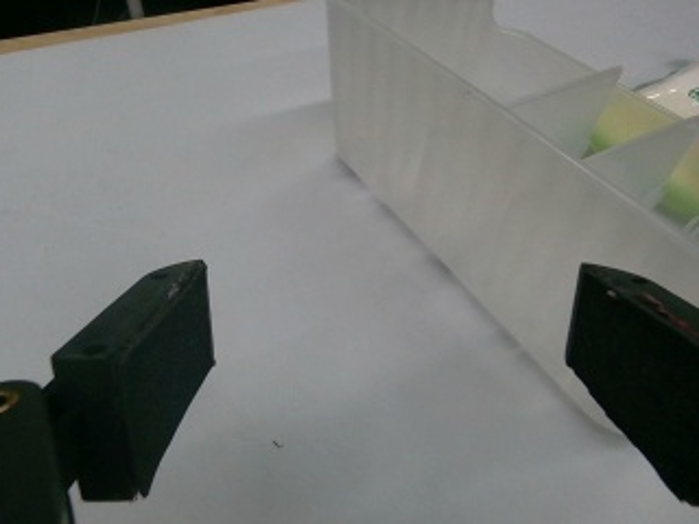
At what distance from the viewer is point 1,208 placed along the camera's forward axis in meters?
0.239

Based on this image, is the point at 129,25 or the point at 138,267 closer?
the point at 138,267

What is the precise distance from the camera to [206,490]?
0.159m

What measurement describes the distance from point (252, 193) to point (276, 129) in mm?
61

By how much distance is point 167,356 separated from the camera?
78 mm

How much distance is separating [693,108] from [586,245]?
0.221 meters

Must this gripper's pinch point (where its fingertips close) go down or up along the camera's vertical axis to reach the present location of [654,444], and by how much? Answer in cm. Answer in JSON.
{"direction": "down", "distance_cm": 2.2}

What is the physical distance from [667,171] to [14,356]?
0.311 metres

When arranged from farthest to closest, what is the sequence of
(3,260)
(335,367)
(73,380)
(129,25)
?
1. (129,25)
2. (3,260)
3. (335,367)
4. (73,380)

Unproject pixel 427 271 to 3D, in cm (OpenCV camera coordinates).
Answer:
(3.7, 0.5, 22.9)

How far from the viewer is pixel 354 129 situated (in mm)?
248

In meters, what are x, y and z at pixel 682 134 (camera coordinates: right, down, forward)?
(0.156, -0.060, 0.222)

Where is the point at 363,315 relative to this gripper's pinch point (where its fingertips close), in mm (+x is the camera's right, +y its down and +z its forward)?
(-2, 16, 97)

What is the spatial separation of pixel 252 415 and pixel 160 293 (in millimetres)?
108

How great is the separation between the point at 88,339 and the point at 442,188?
0.526ft

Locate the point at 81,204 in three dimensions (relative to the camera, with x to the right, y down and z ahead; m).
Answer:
(-0.140, -0.030, 0.245)

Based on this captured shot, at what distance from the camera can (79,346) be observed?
66 millimetres

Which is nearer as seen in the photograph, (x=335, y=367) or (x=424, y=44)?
(x=335, y=367)

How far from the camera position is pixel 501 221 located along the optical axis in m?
0.179

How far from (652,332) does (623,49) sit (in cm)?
43.9

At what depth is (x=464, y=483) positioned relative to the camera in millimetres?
166

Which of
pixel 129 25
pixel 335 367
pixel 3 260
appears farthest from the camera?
pixel 129 25

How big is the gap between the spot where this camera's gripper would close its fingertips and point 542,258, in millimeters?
81

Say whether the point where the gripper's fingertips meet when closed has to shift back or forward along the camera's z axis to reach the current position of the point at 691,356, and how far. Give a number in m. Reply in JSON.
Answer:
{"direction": "back", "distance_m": 0.045}

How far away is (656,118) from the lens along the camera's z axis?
24.2 cm

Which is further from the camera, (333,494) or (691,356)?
(333,494)

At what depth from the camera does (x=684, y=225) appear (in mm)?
249
